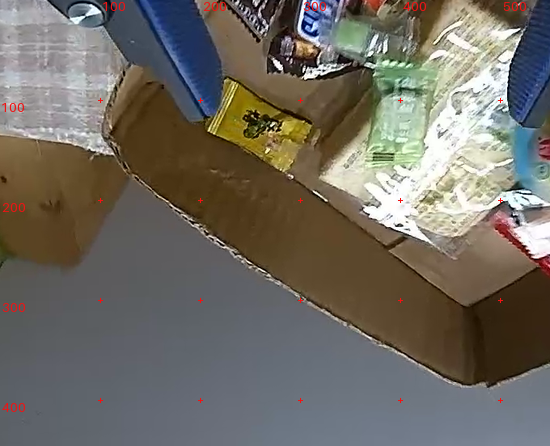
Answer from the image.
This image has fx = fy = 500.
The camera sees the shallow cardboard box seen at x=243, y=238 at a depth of 9.1 inches.
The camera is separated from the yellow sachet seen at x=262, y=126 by 9.1 inches.
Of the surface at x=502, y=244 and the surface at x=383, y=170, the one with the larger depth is the surface at x=502, y=244.
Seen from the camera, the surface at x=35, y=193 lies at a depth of 26.6 inches.
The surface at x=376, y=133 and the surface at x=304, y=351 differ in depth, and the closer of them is the surface at x=376, y=133.
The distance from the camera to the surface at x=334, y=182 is 8.7 inches.
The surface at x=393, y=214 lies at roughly 8.5 inches from the camera.
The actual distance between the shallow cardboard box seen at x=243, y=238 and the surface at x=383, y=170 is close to 2.8 inches.
